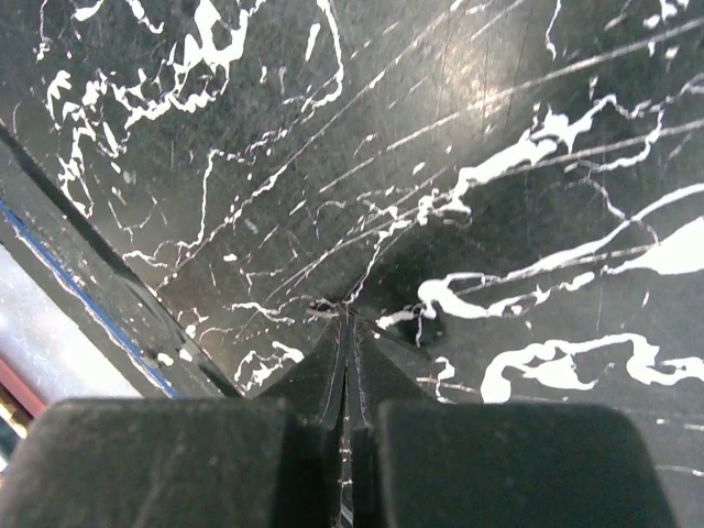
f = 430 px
<question>The surface at 655,113 is how far from the surface at 461,244? Measure in inches. Answer in JSON.</question>
<answer>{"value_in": 2.5}</answer>
<question>Please verify whether the lens is less than 10 inches from the surface at 545,312. Answer in JSON.</question>
<answer>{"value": true}</answer>
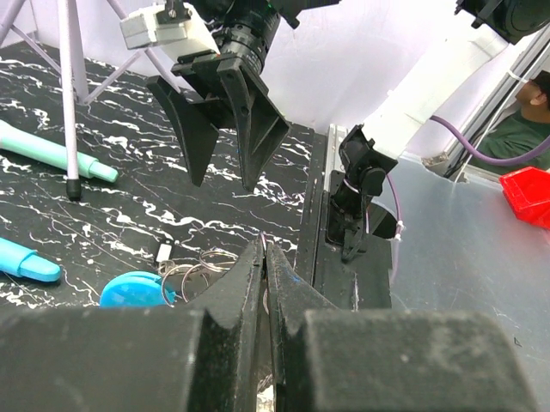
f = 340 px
<question>The surface at 94,228 is how far from the surface at 479,253? Measure in inches. Answer in JSON.</question>
<answer>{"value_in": 26.0}</answer>
<question>Please verify whether the lens is less than 40 inches from the surface at 404,245. Answer in JSON.</question>
<answer>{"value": true}</answer>
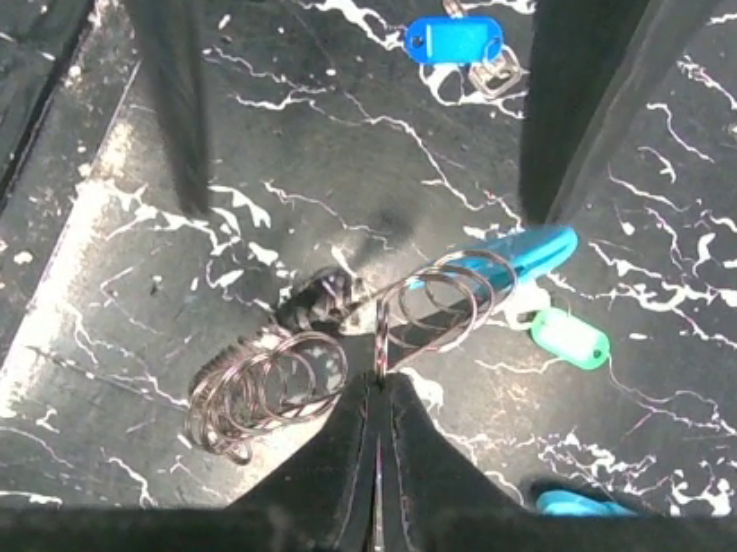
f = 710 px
<question>The surface at 452,192 is how far from the surface at 108,416? Measure in inches. Answer in JSON.</question>
<answer>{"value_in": 7.9}</answer>
<question>Please verify whether the lens is less than 7 inches from the surface at 205,128. Answer in JSON.</question>
<answer>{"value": true}</answer>
